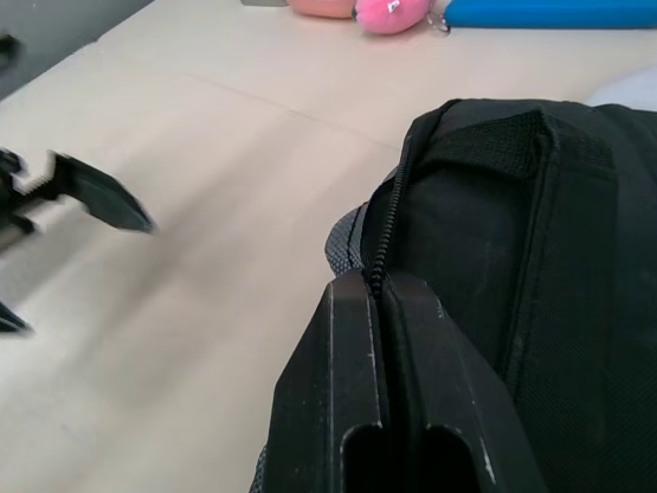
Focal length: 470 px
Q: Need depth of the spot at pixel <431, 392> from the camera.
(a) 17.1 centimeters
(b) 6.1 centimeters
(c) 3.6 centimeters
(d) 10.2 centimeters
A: b
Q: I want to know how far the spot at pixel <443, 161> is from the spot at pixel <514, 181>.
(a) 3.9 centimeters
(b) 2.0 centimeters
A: b
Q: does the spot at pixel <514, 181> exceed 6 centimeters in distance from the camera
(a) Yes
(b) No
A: a
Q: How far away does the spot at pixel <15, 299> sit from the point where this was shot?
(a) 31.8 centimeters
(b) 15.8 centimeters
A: a
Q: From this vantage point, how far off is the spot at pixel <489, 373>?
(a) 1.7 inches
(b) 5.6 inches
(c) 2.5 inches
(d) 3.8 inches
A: c
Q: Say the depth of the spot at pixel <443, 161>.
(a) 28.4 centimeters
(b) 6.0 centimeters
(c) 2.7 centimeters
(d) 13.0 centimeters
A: d
